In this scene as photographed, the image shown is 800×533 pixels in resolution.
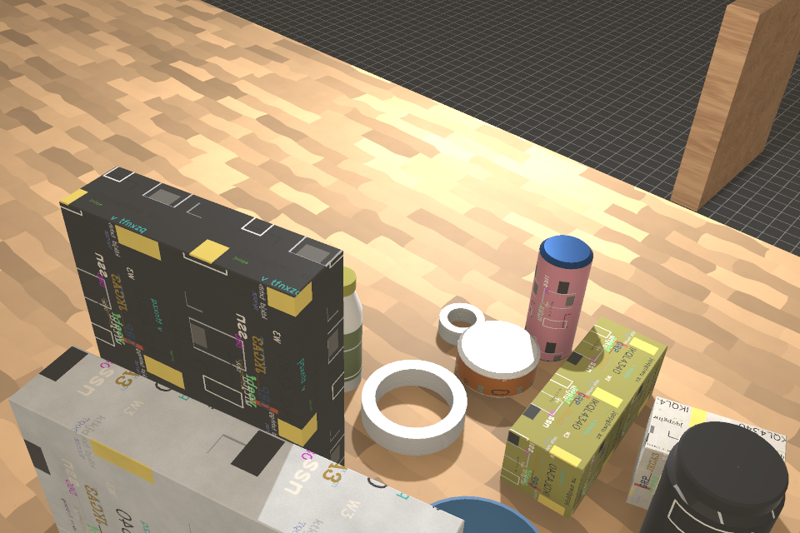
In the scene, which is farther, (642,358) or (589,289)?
(589,289)

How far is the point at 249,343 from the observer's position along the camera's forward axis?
0.547m

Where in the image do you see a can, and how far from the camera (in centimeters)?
[558, 295], 80.2 centimeters

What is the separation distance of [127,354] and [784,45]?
202.3 centimetres

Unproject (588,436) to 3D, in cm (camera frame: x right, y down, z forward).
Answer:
(16.2, 14.6, 69.6)

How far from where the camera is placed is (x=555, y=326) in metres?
0.828

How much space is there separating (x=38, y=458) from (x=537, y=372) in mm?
478

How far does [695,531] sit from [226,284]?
374mm

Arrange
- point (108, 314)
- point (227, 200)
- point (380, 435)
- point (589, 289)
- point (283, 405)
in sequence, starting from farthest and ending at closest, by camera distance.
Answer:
point (227, 200)
point (589, 289)
point (380, 435)
point (108, 314)
point (283, 405)

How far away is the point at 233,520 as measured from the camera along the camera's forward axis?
0.476 m

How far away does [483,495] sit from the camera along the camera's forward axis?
72.7cm

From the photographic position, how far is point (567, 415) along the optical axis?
2.345ft

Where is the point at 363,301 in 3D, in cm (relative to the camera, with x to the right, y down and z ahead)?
(-4.2, 4.0, 93.0)

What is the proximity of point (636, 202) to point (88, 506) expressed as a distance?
0.810 metres

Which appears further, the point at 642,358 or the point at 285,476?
the point at 642,358

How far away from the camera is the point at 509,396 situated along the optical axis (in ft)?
2.678

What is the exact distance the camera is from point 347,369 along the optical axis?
2.622 feet

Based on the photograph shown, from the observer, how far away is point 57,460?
0.547m
